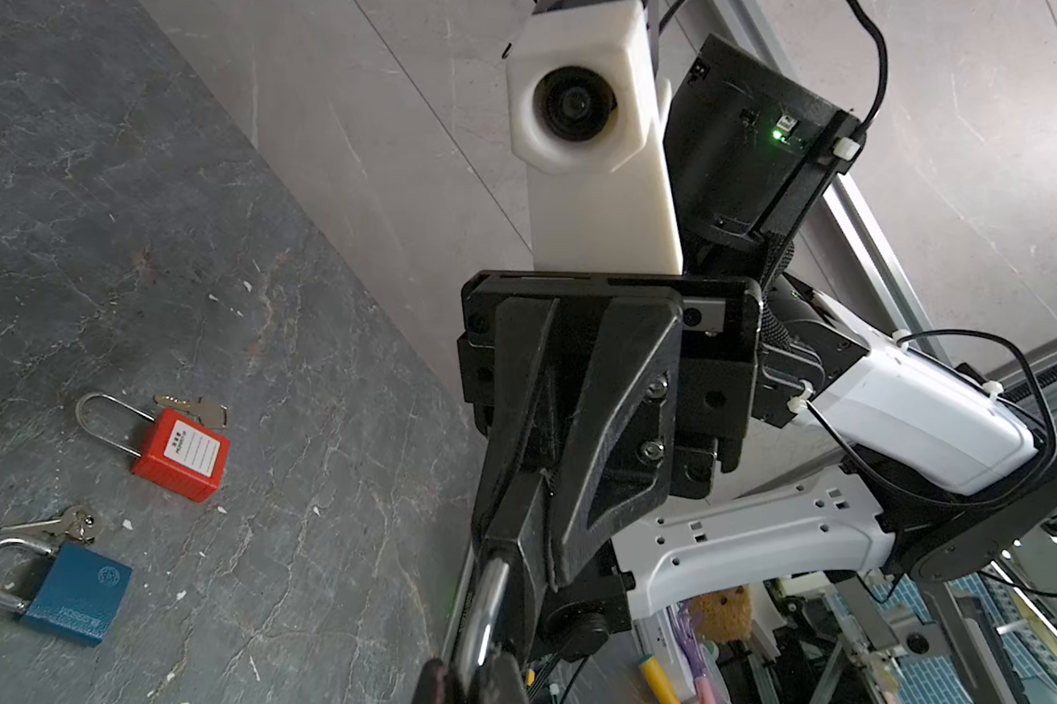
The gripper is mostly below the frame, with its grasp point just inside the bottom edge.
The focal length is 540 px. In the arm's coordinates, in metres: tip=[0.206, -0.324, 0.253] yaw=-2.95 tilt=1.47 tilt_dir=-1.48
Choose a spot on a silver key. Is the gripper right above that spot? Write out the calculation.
Silver key: at (77, 525)
Going straight down, the gripper lands at: (466, 697)
Offset right in the picture ≈ -0.052 m
Offset up in the picture ≈ 0.146 m
Picture right, in the arm's axes = (cos(yaw), sin(yaw)) = (cos(-2.95), sin(-2.95)) = (-0.982, -0.190)
Picture up, in the arm's axes = (-sin(yaw), cos(yaw)) = (0.190, -0.982)
Move = offset right · picture right + offset up · picture up = -0.052 · (-0.982, -0.190) + 0.146 · (0.190, -0.982) = (0.079, -0.133) m
Target = tip + move = (0.206, -0.324) + (0.079, -0.133) = (0.285, -0.457) m
Distance to move = √(0.079² + (-0.133)²) = 0.155 m
Lined up (within 0.02 m)? 0.155 ≥ 0.02, so no
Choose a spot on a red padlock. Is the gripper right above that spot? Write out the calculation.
Red padlock: at (184, 452)
Going straight down, the gripper lands at: (466, 697)
Offset right in the picture ≈ -0.029 m
Offset up in the picture ≈ 0.204 m
Picture right, in the arm's axes = (cos(yaw), sin(yaw)) = (cos(-2.95), sin(-2.95)) = (-0.982, -0.190)
Picture up, in the arm's axes = (-sin(yaw), cos(yaw)) = (0.190, -0.982)
Move = offset right · picture right + offset up · picture up = -0.029 · (-0.982, -0.190) + 0.204 · (0.190, -0.982) = (0.067, -0.195) m
Target = tip + move = (0.206, -0.324) + (0.067, -0.195) = (0.273, -0.519) m
Distance to move = √(0.067² + (-0.195)²) = 0.206 m
Lined up (within 0.02 m)? 0.206 ≥ 0.02, so no
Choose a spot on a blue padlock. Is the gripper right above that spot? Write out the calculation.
Blue padlock: at (72, 609)
Going straight down, the gripper lands at: (466, 697)
Offset right in the picture ≈ -0.035 m
Offset up in the picture ≈ 0.105 m
Picture right, in the arm's axes = (cos(yaw), sin(yaw)) = (cos(-2.95), sin(-2.95)) = (-0.982, -0.190)
Picture up, in the arm's axes = (-sin(yaw), cos(yaw)) = (0.190, -0.982)
Move = offset right · picture right + offset up · picture up = -0.035 · (-0.982, -0.190) + 0.105 · (0.190, -0.982) = (0.054, -0.096) m
Target = tip + move = (0.206, -0.324) + (0.054, -0.096) = (0.260, -0.420) m
Distance to move = √(0.054² + (-0.096)²) = 0.110 m
Lined up (within 0.02 m)? 0.110 ≥ 0.02, so no
